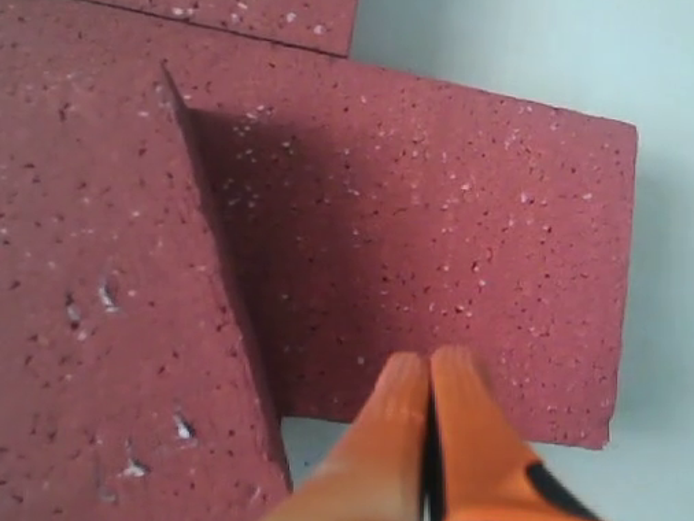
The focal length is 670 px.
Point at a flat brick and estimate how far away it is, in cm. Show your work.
Position in the image: (453, 237)
Endpoints: (289, 413), (361, 66)
Apparent size = √((361 − 289)² + (413 − 66)²) = 354 px
Real size ≈ 11.6 cm
Depth = focal length × real size / apparent size = 670 × 11.6 / 354 = 22.0 cm
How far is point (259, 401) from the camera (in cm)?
16.4
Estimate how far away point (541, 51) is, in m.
0.302
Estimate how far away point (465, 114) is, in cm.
23.6
